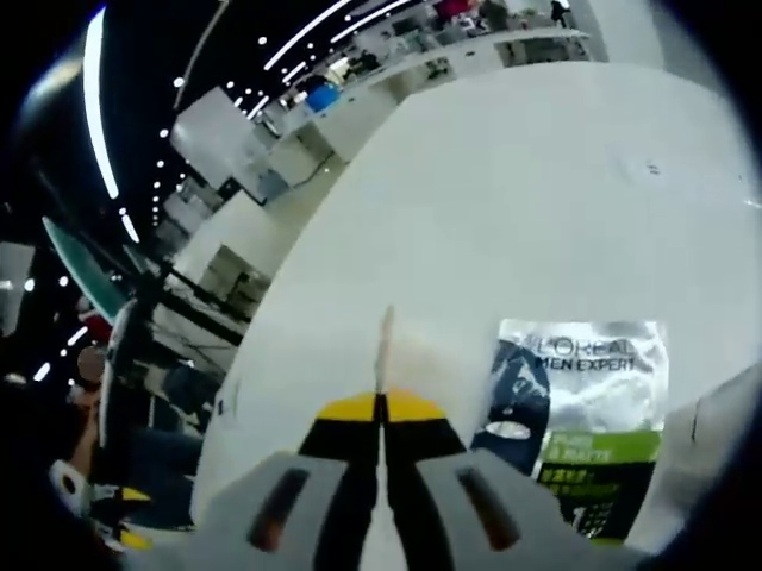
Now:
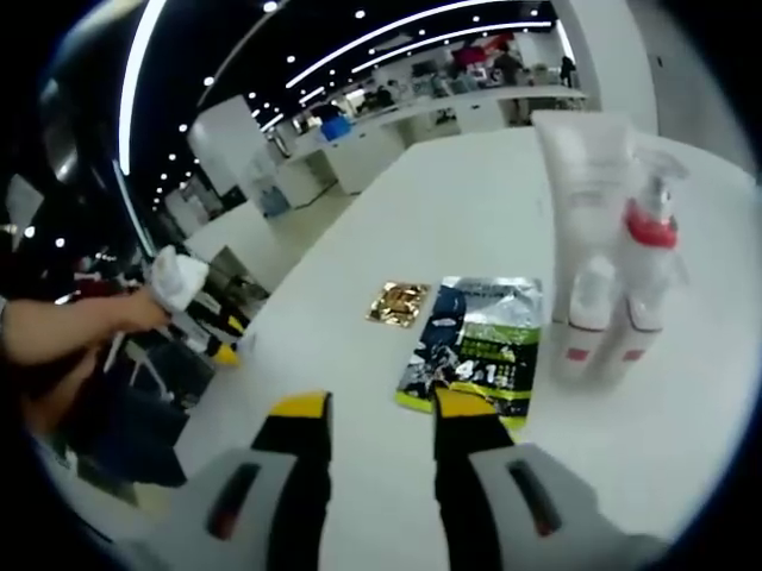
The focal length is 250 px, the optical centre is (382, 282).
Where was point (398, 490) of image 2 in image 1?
out of view
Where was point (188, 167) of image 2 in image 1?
[180, 169]
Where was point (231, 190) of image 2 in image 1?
[226, 182]
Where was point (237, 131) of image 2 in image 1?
[221, 123]
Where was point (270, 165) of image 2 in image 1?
[262, 149]
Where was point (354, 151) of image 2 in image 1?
[344, 117]
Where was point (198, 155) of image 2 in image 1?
[186, 155]
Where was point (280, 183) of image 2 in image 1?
[275, 165]
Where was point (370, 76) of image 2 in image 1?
[352, 43]
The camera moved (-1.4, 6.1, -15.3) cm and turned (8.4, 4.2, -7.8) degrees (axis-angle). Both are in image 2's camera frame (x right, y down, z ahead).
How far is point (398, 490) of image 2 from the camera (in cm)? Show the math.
Same point in image 1: out of view, so can't triangulate
Depth by eye ≈ 14.7 cm
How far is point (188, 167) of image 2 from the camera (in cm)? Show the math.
Same point in image 1: (180, 169)
Lens distortion: too large to triangulate
Depth by eye ≈ 354.0 cm
